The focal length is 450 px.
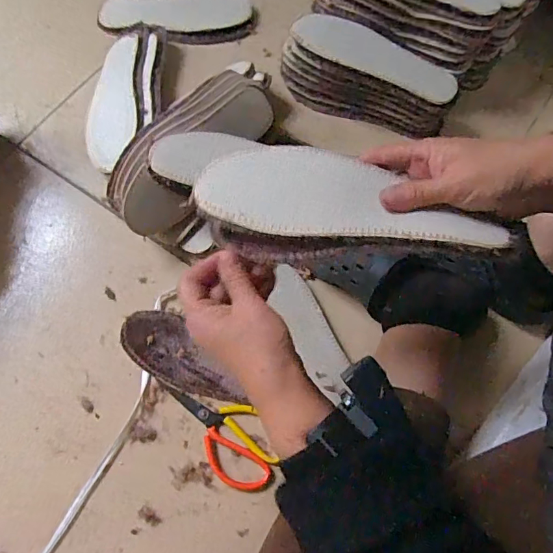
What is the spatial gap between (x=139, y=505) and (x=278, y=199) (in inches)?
15.31

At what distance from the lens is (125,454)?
1.718 feet

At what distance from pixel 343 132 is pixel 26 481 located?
637 millimetres

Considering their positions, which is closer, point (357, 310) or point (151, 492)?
point (151, 492)

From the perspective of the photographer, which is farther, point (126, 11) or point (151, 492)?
point (126, 11)

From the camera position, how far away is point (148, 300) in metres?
0.59

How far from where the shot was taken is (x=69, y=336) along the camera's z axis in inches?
22.80

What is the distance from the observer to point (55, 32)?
77.6cm

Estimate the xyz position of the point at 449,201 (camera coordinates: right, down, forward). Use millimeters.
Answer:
(128, -54, 343)

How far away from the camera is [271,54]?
2.474 feet

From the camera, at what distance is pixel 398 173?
14.63 inches

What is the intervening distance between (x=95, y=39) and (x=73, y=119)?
0.543 ft

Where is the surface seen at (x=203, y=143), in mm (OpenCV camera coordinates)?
(-87, -156, 546)

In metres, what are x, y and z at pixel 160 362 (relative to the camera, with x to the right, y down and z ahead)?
(-0.143, 0.108, 0.551)

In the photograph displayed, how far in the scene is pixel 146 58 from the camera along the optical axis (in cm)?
68.5

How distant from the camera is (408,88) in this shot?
2.157 feet

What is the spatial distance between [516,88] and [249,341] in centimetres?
73.1

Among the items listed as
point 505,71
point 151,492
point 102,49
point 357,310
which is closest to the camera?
point 151,492

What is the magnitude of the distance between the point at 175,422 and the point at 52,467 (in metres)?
0.15

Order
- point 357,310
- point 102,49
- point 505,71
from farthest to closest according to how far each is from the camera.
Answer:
point 505,71 > point 102,49 > point 357,310

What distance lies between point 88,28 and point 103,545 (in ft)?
2.56

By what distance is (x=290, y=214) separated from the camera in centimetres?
35.3

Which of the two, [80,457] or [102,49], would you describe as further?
[102,49]
